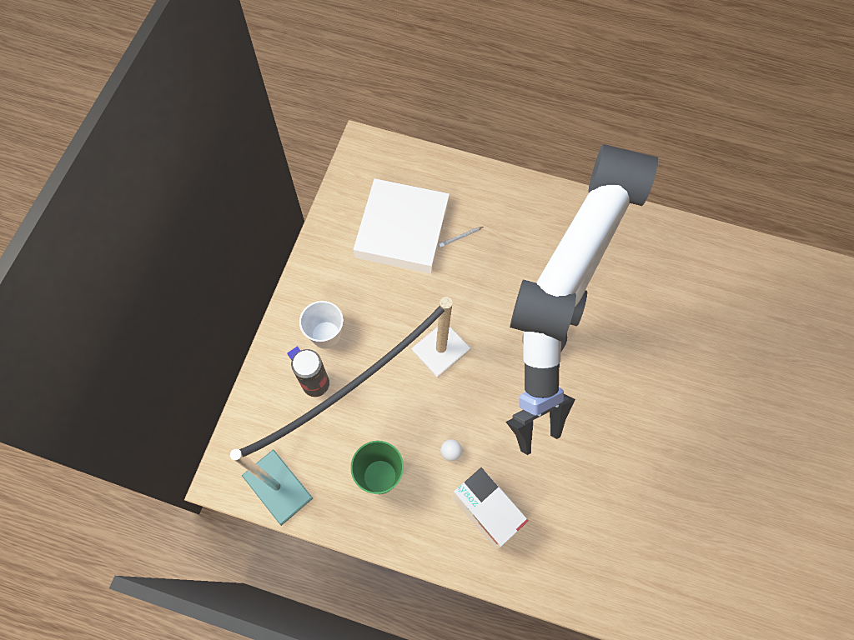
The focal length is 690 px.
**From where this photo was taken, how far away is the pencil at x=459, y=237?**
approx. 1.45 m

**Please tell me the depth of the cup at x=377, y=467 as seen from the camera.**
approx. 1.28 m

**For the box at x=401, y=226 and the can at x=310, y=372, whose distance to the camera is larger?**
the box

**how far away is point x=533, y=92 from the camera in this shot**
approx. 2.54 m

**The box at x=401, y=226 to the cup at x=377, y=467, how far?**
approx. 0.49 m

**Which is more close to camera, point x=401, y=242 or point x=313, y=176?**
point x=401, y=242

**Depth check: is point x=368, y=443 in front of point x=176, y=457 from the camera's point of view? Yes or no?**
yes

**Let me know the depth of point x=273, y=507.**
approx. 1.24 m

